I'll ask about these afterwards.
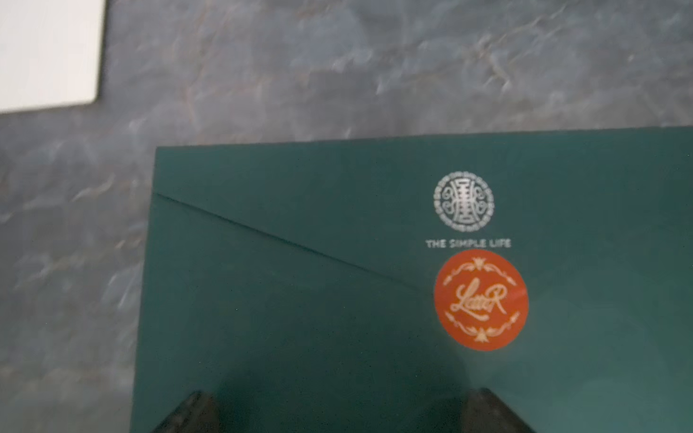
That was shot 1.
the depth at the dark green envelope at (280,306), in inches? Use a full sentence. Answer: From where the picture was taken, the dark green envelope at (280,306) is about 4 in away.
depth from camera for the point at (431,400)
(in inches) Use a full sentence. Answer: The z-distance from the camera to the point at (431,400) is 4 in.
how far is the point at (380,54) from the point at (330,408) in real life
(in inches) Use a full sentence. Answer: The distance of the point at (330,408) from the point at (380,54) is about 5 in.
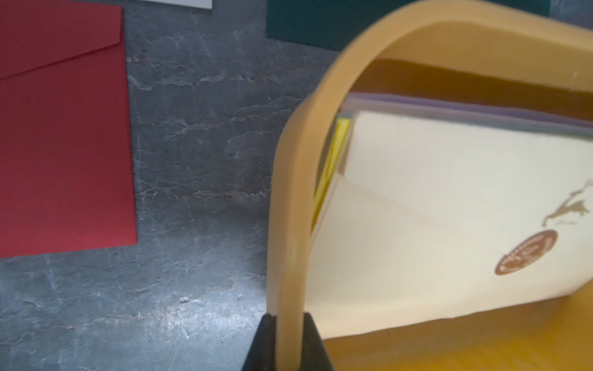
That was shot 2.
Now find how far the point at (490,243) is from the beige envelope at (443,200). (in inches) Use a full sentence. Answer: In the real scene, the beige envelope at (443,200) and the point at (490,243) are separated by 2 in, point to point.
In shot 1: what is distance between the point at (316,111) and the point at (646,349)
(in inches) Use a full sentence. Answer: Taking depth into account, the point at (316,111) and the point at (646,349) are 5 in apart.
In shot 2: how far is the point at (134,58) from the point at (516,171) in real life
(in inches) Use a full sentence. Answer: Measured point to point, the point at (516,171) and the point at (134,58) are 7 in apart.
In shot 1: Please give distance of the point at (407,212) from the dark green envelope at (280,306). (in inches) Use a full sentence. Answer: From the point at (407,212) to the dark green envelope at (280,306) it is 2 in.
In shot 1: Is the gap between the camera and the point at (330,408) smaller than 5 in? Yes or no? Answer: Yes
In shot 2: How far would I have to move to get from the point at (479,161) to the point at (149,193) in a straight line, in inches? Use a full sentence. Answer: The direct distance between the point at (479,161) and the point at (149,193) works out to 6 in.
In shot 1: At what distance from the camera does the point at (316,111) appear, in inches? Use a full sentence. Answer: The distance from the camera to the point at (316,111) is 5 in.
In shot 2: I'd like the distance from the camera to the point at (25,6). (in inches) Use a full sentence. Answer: The camera is separated from the point at (25,6) by 4 in.
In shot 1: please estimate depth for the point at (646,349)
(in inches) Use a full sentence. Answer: The distance from the camera to the point at (646,349) is 4 in.
